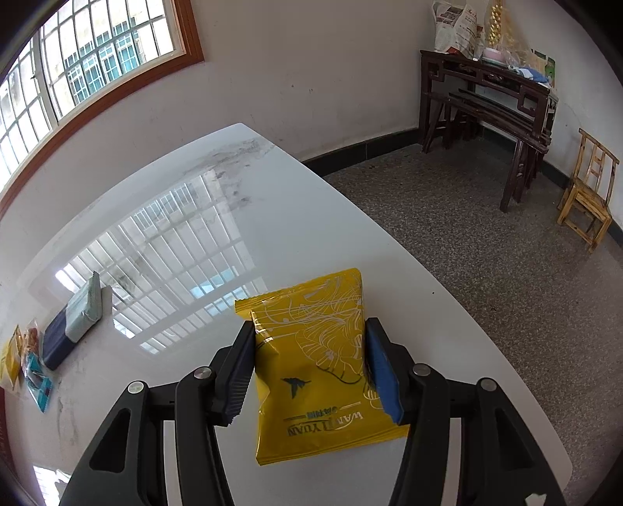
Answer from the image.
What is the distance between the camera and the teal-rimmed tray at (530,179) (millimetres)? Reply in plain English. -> I'd need a view that shows the teal-rimmed tray, and this one doesn't.
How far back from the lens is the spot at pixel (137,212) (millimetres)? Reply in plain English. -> The depth of the spot at pixel (137,212) is 266 mm.
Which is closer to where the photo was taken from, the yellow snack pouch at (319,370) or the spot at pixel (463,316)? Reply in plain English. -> Comparing how far the yellow snack pouch at (319,370) and the spot at pixel (463,316) are from the camera, the nearer is the yellow snack pouch at (319,370).
